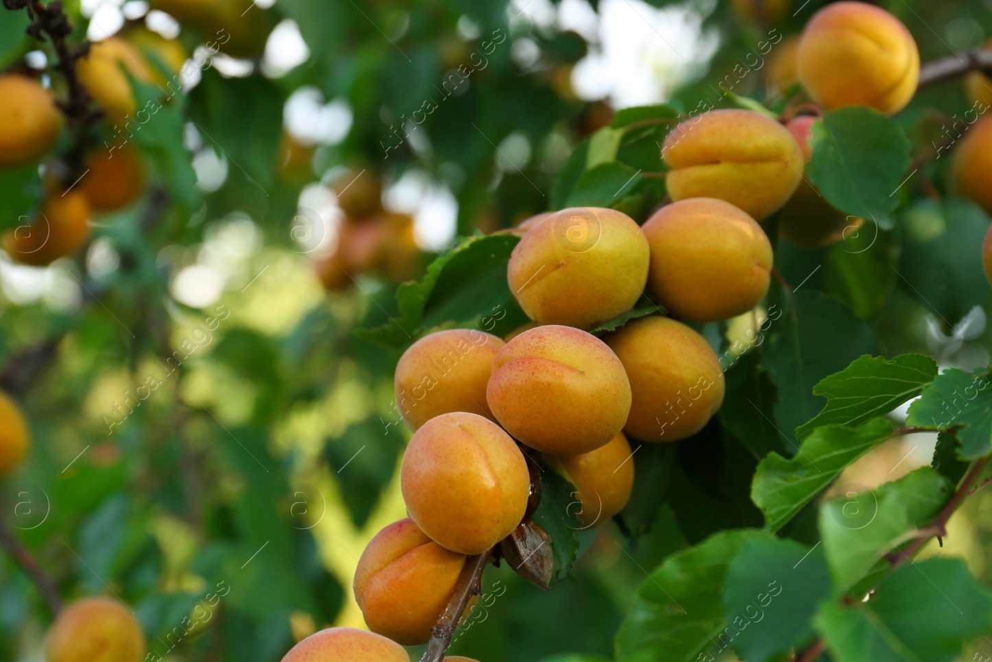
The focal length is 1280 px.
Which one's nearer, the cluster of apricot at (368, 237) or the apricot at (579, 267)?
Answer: the apricot
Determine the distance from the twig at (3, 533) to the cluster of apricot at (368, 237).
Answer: approx. 45.3 centimeters
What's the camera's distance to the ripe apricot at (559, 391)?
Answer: approx. 37.8 centimeters
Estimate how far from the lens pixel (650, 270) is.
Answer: approx. 43.2 centimeters
